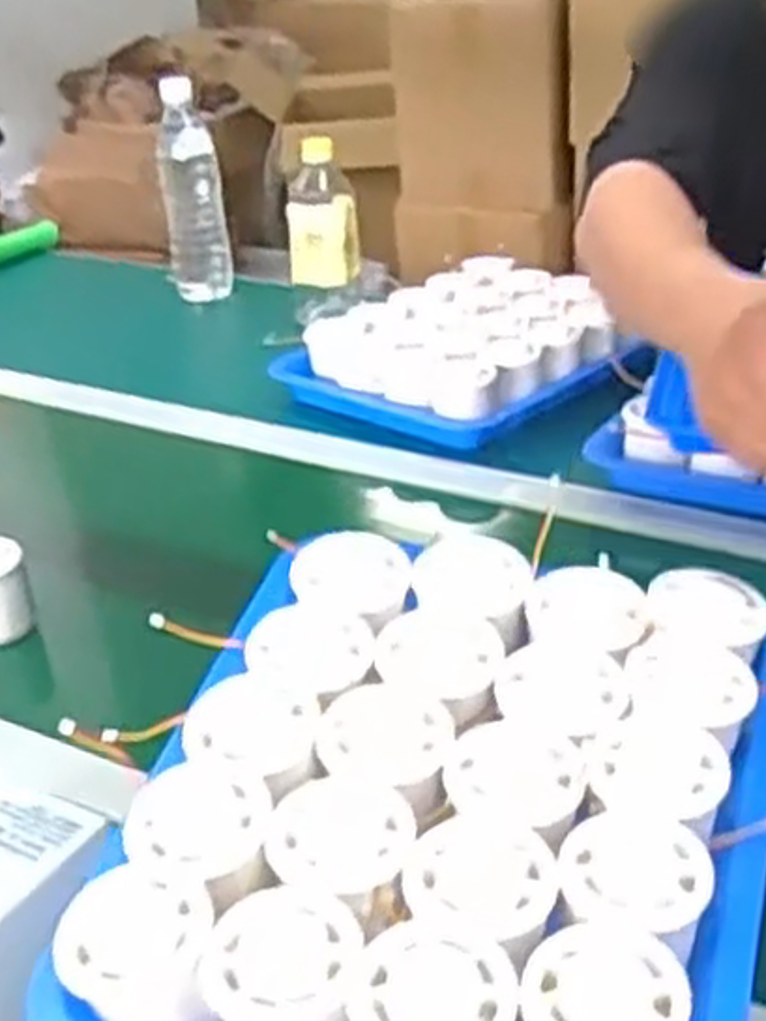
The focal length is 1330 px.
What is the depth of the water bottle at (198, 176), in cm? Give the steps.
Edges: (173, 74), (206, 304)
Real size ≈ 25.4 cm
Size in pixels = √((206 - 173)² + (304 - 74)²) = 232 px
Depth = focal length · real size / size in pixels = 1330 · 25.4 / 232 = 145.6 cm
